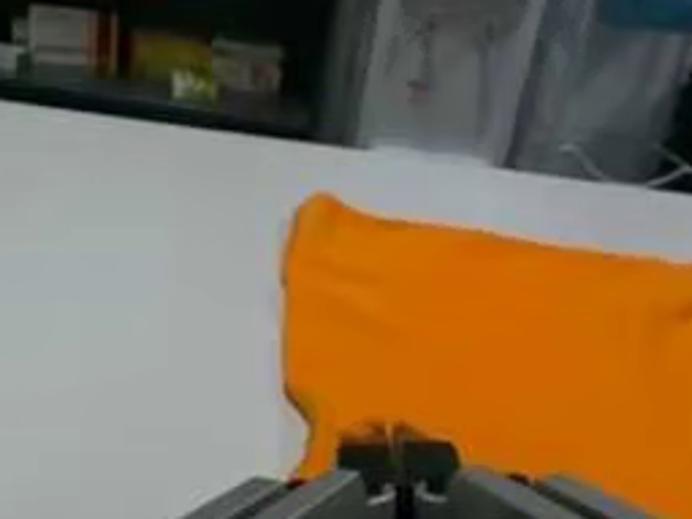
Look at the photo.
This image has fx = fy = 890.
Distance (the point at (484, 61), the point at (128, 139)) (cm) = 113.7
distance camera to the point at (145, 245) (cm) = 48.6
the point at (150, 101) behind the point at (267, 251) (depth) (cm) = 118.7
d_depth(the point at (484, 61), the point at (128, 139)) (cm) = 102.4
the point at (362, 283) depth value (cm) = 48.2
the point at (291, 283) distance to camera (cm) = 46.8
